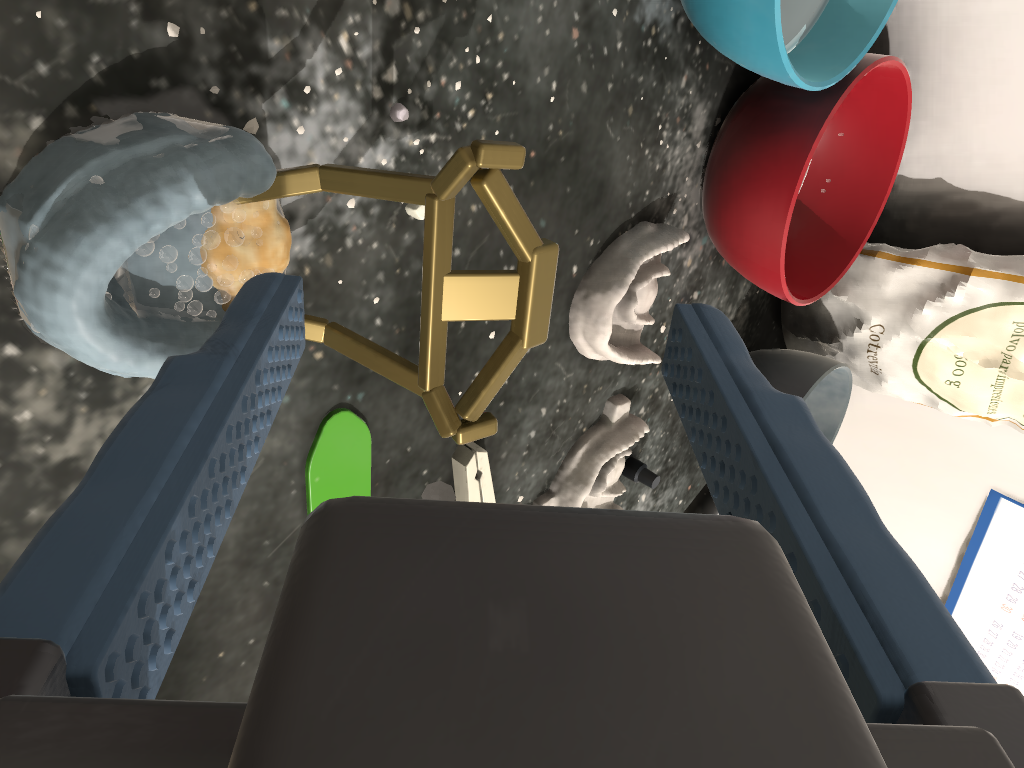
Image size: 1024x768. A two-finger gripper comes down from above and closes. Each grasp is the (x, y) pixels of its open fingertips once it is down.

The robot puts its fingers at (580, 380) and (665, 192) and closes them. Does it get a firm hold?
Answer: No

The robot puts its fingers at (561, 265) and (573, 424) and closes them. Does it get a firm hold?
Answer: No

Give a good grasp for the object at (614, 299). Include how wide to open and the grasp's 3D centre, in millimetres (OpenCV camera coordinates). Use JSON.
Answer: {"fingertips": [[597, 372], [645, 211]], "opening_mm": 74, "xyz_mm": [47, -39, 339]}

